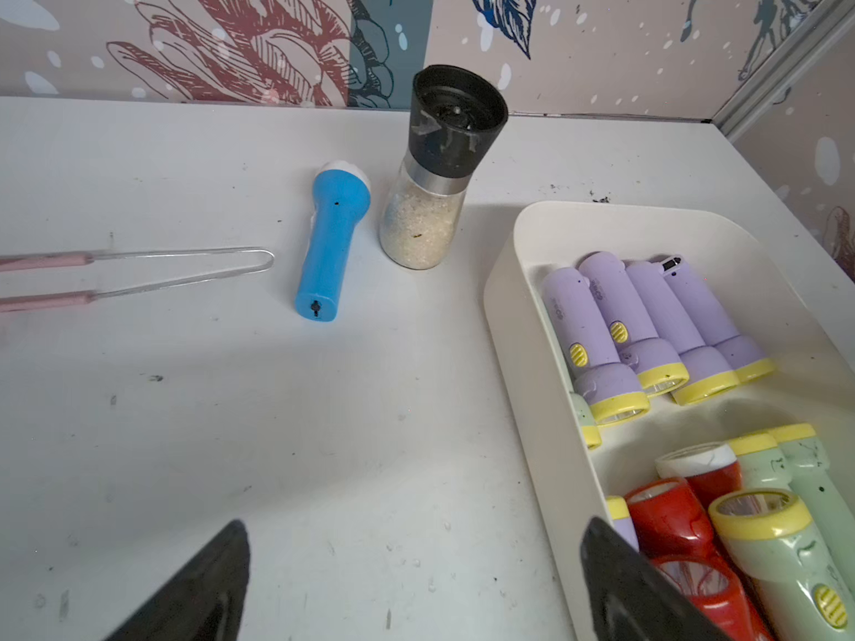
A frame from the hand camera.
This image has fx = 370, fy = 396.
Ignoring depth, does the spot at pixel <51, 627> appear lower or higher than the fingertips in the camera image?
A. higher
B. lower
B
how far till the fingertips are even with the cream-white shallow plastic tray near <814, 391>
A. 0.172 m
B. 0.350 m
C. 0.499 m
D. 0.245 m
A
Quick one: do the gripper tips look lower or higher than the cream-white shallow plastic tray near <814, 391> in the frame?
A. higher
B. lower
B
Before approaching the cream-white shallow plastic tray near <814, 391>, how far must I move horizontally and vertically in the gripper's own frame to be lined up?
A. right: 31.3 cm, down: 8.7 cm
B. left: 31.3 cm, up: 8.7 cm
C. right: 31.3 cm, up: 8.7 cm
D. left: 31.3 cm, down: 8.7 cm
A
